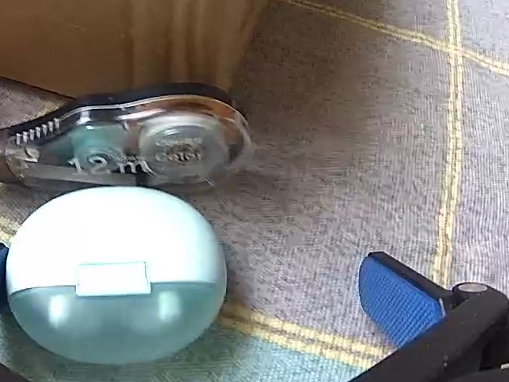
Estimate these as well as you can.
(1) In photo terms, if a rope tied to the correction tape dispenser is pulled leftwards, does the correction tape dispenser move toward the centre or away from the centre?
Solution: away from the centre
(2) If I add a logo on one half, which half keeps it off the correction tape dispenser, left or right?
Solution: right
